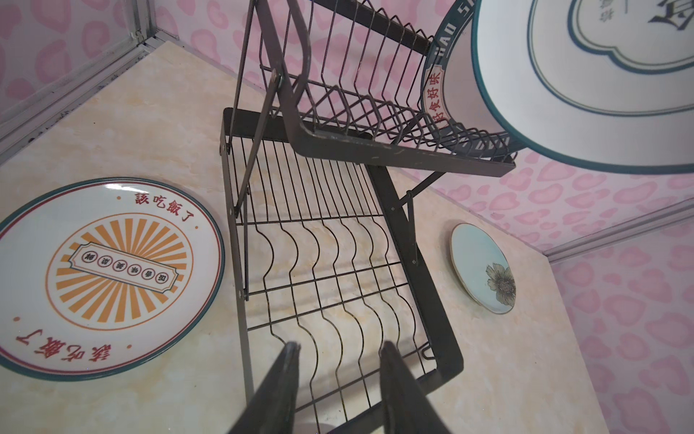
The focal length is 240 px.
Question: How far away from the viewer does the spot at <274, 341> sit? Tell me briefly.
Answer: Maybe 0.305m.

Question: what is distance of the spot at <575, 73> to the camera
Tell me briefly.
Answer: Looks like 0.168m.

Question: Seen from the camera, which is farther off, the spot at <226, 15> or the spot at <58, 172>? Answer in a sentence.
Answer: The spot at <226, 15> is the farther one.

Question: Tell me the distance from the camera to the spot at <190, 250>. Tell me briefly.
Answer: Approximately 0.306m.

